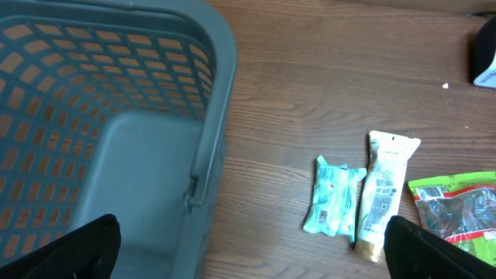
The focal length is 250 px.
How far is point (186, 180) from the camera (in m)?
0.43
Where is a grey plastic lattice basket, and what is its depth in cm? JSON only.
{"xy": [118, 67], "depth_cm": 32.1}
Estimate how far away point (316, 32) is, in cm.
52.4
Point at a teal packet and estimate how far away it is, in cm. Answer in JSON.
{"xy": [333, 209], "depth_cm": 40.1}
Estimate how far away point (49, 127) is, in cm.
34.9
